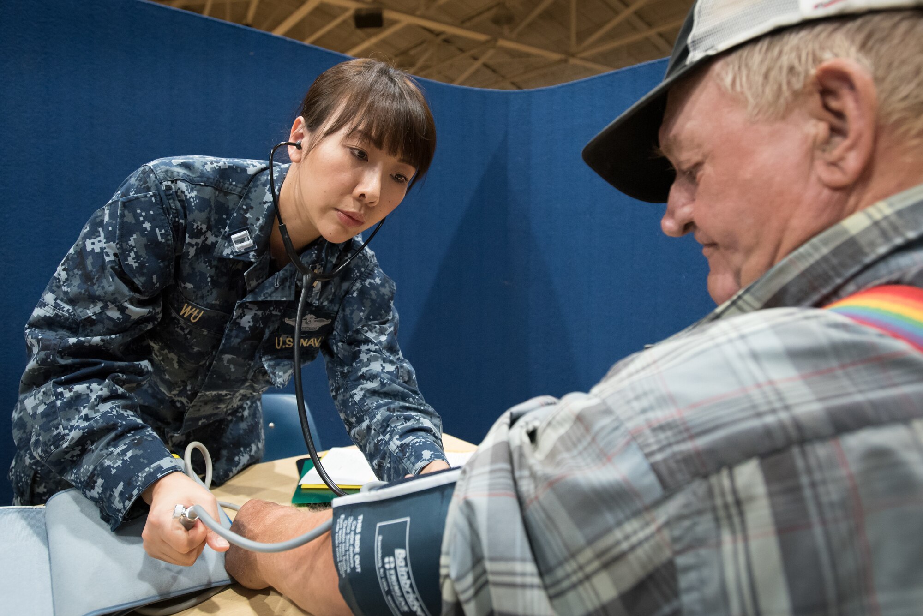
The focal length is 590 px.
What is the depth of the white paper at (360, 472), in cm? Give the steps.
Opposite edges: (299, 483), (473, 452)
Real size: about 32.2 cm
Apparent size = sqrt((473 - 299)^2 + (483 - 452)^2) = 177 px
Depth = focal length * real size / apparent size = 590 * 32.2 / 177 = 107.3 cm
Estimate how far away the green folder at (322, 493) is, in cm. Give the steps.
Opposite edges: (294, 491), (358, 491)
Real size: about 10.4 cm
Apparent size = 358 - 294 = 64 px
Depth = focal length * real size / apparent size = 590 * 10.4 / 64 = 95.9 cm
